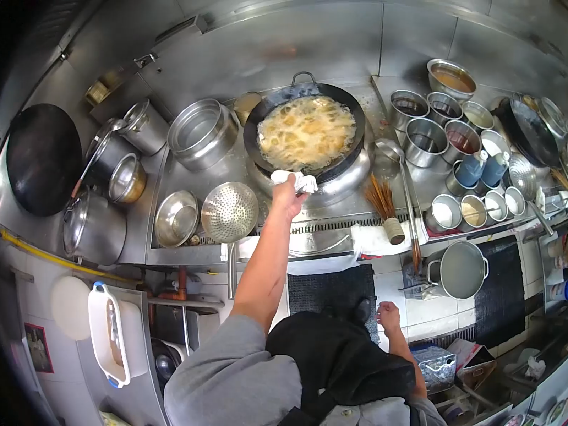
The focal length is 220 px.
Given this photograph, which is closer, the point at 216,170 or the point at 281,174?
the point at 281,174

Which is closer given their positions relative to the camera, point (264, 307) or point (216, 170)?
point (264, 307)

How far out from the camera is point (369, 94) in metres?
0.961

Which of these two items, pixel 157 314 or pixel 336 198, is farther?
pixel 157 314

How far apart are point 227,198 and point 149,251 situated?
1.654 ft

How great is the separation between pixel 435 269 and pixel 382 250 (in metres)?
0.367

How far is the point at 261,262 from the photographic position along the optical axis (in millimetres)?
432

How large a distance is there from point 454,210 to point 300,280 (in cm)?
113.4

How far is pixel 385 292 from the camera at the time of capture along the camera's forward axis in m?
1.306

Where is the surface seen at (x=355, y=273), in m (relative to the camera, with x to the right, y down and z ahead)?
(0.458, 0.404, 1.343)

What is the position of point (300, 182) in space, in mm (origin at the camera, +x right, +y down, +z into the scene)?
(44, -82, 583)

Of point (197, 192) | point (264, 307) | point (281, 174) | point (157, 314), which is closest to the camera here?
point (264, 307)

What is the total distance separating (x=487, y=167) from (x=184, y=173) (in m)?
1.388

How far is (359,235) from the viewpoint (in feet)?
2.201

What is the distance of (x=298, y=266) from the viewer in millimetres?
806

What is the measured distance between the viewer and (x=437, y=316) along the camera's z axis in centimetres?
114.1

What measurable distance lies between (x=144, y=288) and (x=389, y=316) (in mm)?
1805

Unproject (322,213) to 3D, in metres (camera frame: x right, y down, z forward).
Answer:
(0.152, 0.004, 0.848)

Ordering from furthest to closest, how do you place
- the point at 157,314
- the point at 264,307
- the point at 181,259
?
the point at 157,314 > the point at 181,259 > the point at 264,307

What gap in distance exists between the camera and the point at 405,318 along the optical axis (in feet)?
3.982

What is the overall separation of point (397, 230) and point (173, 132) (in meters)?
1.140

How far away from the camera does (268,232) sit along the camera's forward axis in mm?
466

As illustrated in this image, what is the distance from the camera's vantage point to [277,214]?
1.574ft
